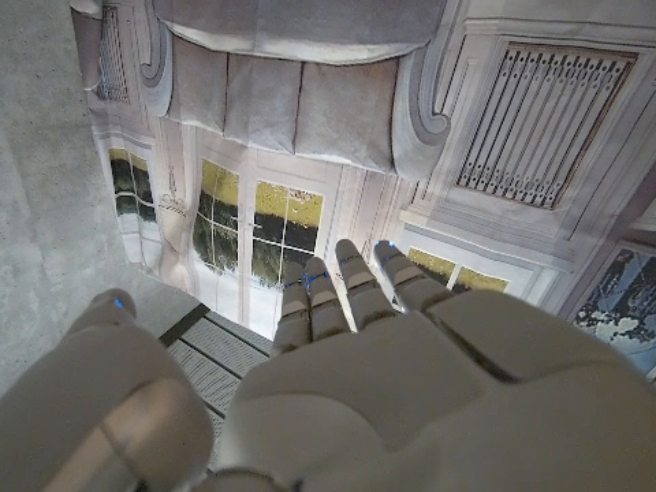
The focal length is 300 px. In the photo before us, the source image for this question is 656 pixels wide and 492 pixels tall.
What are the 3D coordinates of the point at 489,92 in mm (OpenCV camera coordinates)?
(233, -208, 494)

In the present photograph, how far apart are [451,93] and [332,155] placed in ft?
0.690

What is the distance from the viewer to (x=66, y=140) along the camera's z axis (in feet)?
2.512

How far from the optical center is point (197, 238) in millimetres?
792

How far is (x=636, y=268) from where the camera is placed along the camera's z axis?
0.524m

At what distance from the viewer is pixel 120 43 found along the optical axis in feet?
2.134

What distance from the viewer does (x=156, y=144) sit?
75.0 centimetres

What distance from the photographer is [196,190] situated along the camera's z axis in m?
0.767

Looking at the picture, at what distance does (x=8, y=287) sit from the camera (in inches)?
29.97

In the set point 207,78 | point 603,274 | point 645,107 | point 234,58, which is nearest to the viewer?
point 645,107

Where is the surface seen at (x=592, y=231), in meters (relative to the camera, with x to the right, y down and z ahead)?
(0.391, -0.019, 0.523)

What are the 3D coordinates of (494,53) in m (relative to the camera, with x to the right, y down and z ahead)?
(0.230, -0.250, 0.479)

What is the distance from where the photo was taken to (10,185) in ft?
2.225

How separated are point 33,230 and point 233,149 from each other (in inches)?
26.48

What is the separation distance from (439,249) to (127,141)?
815 millimetres

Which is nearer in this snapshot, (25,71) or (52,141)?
(25,71)

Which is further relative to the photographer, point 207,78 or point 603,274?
point 207,78

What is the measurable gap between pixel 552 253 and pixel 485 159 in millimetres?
179

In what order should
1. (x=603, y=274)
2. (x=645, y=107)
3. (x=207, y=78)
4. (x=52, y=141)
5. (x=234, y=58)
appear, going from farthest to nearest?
1. (x=52, y=141)
2. (x=207, y=78)
3. (x=234, y=58)
4. (x=603, y=274)
5. (x=645, y=107)

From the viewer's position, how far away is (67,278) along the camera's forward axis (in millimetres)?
930

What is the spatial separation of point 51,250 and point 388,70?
3.444 ft

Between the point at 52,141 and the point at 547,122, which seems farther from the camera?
the point at 52,141

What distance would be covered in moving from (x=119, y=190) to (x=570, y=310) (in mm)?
1133
